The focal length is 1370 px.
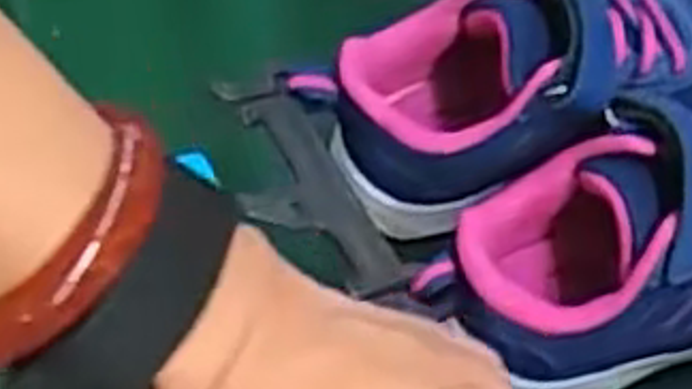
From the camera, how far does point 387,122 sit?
43.8cm

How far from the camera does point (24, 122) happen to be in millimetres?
297

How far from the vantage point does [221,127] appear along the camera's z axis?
16.97 inches

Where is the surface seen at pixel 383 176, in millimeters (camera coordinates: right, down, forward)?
(13, -6, 457)

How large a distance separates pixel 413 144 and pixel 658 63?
0.280 feet

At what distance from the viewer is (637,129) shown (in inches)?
16.23

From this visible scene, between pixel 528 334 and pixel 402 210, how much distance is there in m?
0.080

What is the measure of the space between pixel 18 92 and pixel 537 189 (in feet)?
0.604

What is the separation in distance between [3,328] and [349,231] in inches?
5.09

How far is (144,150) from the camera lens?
0.323 m

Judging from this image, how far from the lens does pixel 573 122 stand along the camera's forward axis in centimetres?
42.4

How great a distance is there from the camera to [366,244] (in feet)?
1.345

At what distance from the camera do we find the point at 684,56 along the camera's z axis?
44.0 cm

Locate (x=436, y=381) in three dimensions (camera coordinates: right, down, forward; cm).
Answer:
(2.2, 4.5, 32.7)

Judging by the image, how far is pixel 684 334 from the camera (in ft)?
1.366

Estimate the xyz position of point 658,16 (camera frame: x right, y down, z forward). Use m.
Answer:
(0.105, -0.060, 0.452)
